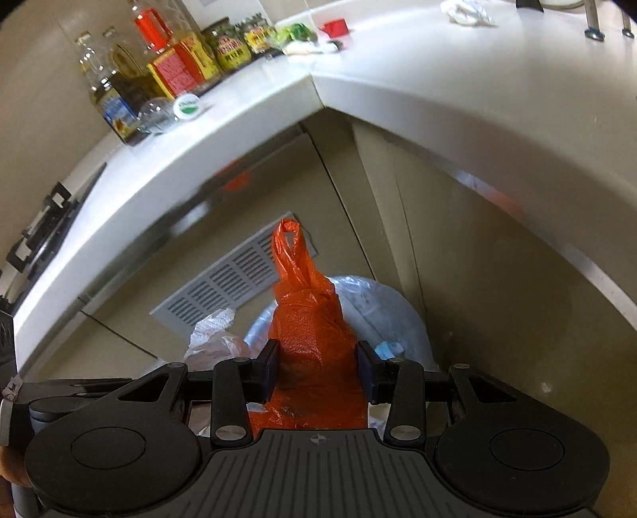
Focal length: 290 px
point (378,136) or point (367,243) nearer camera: Point (378,136).
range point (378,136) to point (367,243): 0.198 m.
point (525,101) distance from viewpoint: 0.096 m.
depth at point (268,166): 0.299 m.
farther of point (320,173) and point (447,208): Point (320,173).
